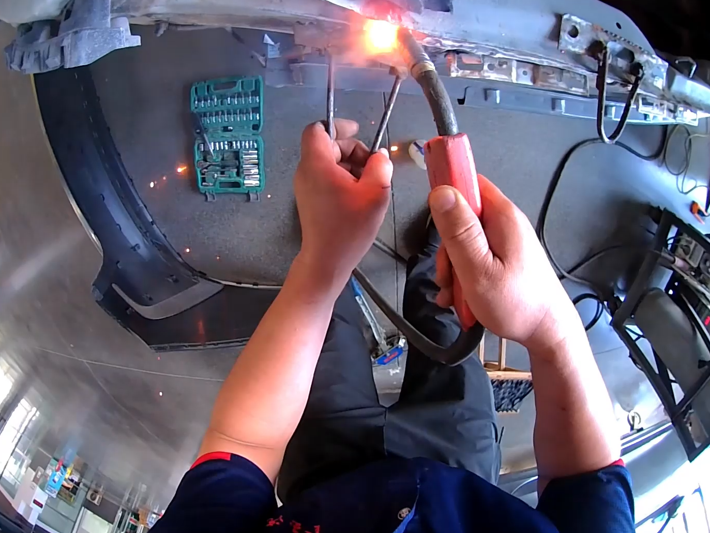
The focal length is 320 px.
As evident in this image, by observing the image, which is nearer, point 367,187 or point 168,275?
point 367,187

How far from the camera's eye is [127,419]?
1.809 meters

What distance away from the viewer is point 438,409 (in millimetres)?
501

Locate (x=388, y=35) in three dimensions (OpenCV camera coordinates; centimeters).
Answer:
(3.0, -19.7, 21.7)

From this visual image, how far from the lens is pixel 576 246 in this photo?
106.4 cm

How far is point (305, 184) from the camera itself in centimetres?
25.9

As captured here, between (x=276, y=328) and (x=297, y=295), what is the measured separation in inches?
1.46

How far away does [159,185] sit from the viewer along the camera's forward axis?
1023 millimetres

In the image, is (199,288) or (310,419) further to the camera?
(199,288)

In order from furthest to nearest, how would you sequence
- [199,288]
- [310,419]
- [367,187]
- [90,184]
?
[199,288]
[90,184]
[310,419]
[367,187]

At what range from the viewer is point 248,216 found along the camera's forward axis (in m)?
1.064

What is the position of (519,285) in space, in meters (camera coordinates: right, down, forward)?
(0.103, 0.012, 0.179)

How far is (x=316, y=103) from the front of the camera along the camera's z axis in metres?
0.878

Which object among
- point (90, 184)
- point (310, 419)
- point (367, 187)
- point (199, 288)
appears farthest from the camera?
point (199, 288)

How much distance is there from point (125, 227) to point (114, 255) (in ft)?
0.443

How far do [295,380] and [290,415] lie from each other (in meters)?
0.045

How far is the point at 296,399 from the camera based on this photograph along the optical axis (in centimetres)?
29.5

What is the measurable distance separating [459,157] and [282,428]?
0.294 meters

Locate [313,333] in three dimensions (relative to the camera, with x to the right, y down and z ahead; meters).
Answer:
(-0.038, 0.063, 0.291)

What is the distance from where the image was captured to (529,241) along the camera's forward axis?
0.192 m

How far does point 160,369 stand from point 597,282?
2289 mm

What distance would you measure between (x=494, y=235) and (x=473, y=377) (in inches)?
17.83

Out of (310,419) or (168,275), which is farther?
(168,275)
